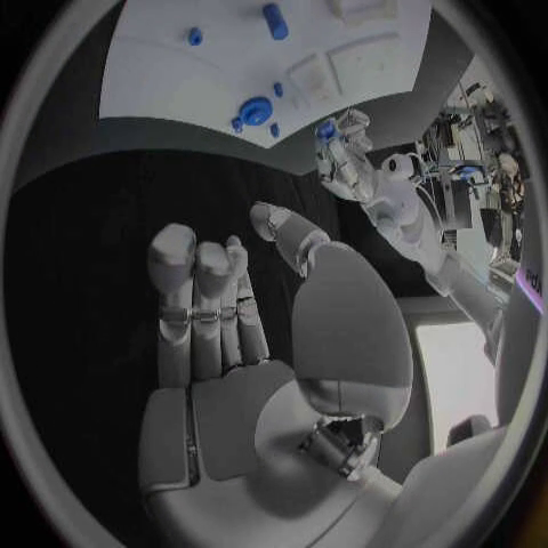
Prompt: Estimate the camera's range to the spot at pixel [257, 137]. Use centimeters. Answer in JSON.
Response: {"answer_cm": 33.6}

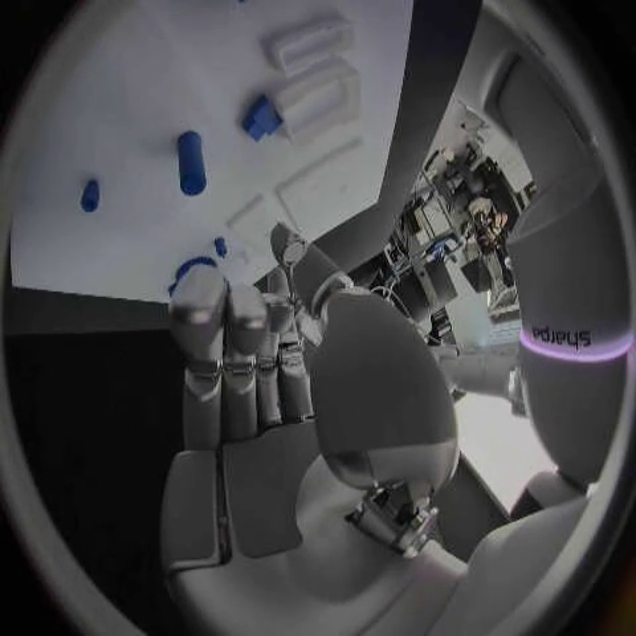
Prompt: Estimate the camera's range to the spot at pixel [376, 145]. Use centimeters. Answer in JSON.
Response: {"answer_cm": 18.1}

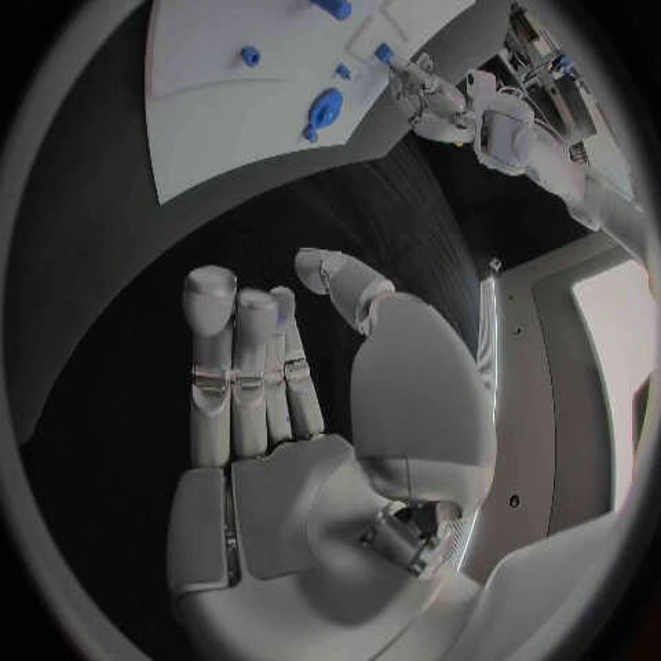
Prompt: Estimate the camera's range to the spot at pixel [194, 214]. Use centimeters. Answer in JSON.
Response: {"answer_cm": 22.6}

